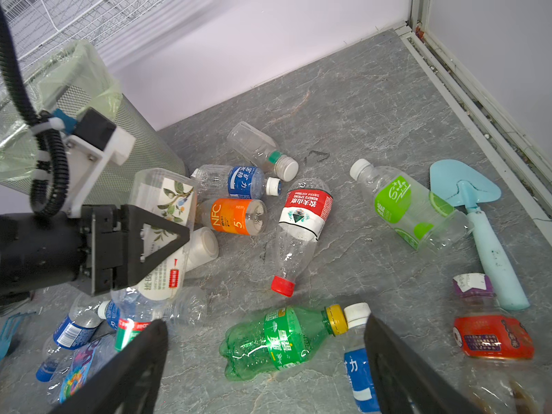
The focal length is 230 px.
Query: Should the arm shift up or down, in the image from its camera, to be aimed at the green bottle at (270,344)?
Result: down
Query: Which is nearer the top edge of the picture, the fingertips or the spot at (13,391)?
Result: the fingertips
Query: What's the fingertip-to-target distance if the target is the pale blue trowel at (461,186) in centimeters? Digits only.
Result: 33.5
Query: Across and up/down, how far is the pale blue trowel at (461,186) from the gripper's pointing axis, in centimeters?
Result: right 25.7; down 3.4
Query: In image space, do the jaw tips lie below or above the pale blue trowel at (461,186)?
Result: below
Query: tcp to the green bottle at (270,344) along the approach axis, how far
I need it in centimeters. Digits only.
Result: 10.9
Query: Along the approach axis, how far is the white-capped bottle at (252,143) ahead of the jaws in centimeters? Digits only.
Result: 38.7
